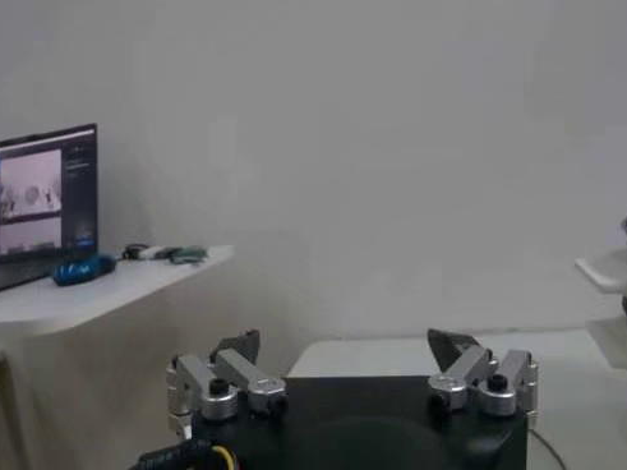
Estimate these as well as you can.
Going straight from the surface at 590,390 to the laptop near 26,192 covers 95.3 cm.
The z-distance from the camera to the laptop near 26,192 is 78.5 cm.
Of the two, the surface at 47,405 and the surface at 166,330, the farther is the surface at 47,405.
